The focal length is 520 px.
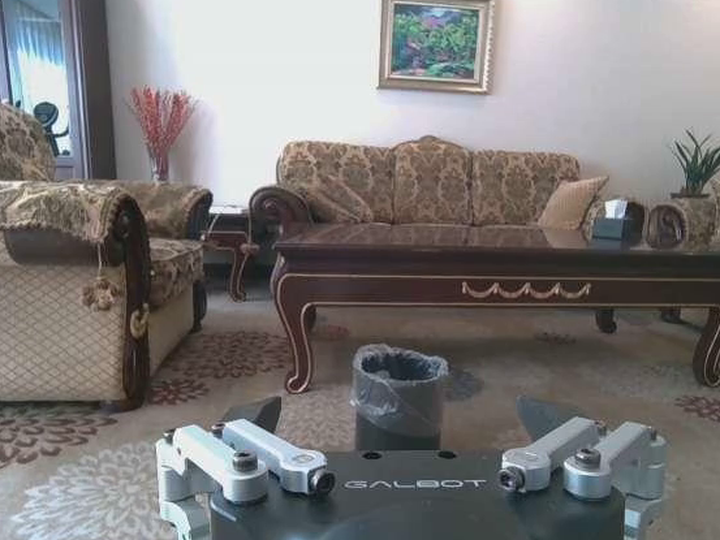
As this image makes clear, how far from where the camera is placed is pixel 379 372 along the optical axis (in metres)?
1.33

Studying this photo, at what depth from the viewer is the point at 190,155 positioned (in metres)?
3.64

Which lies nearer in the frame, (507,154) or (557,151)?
(507,154)

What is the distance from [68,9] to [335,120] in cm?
170.3

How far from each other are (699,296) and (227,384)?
1711 mm

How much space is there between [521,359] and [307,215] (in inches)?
55.43

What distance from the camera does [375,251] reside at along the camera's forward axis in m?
1.64

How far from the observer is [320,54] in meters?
3.58

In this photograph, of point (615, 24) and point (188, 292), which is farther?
point (615, 24)

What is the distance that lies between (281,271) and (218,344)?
0.81m

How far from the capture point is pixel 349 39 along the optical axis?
3582 millimetres

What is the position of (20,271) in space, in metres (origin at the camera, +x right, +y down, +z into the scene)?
(-0.925, 0.004, 1.407)

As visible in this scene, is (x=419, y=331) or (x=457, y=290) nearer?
(x=457, y=290)

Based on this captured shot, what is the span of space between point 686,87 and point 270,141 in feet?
10.25

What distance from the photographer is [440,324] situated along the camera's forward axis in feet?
8.64

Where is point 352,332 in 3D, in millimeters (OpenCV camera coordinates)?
(-37, 301, 2454)

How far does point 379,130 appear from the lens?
370.9 cm

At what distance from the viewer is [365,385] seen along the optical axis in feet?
3.98

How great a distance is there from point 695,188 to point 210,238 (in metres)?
3.41

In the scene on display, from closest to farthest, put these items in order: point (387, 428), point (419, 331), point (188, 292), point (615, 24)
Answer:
point (387, 428) < point (188, 292) < point (419, 331) < point (615, 24)

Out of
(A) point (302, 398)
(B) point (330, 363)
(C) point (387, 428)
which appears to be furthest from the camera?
(B) point (330, 363)

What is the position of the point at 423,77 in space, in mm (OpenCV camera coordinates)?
(452, -1363, 3663)

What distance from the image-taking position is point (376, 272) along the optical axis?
5.506ft
